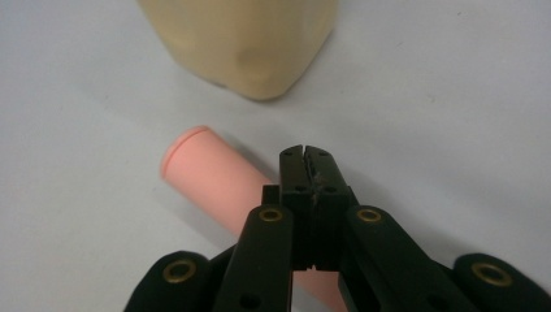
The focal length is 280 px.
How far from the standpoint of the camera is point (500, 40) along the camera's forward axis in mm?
161

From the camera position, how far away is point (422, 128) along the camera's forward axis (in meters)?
0.14

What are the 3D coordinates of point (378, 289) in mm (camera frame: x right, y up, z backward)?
(20, -26, -54)

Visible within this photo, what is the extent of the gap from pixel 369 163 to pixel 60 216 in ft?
0.52

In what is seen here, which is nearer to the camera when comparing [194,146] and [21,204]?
[194,146]

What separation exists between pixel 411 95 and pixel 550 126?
0.07m

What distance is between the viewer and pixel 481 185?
12.8 centimetres

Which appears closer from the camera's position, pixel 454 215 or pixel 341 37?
pixel 454 215

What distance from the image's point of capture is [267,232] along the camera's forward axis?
0.216 ft

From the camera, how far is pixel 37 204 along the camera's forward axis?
0.480ft

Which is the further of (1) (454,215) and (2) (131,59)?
(2) (131,59)

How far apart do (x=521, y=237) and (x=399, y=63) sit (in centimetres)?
10.3

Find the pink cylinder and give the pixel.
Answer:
(215, 186)

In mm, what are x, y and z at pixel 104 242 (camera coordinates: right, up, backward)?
(-82, -42, -134)

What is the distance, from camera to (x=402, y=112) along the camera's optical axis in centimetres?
14.8

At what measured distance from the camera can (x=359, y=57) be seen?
0.17 metres

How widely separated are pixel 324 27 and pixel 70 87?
160mm

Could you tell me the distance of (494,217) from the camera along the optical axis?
122 mm
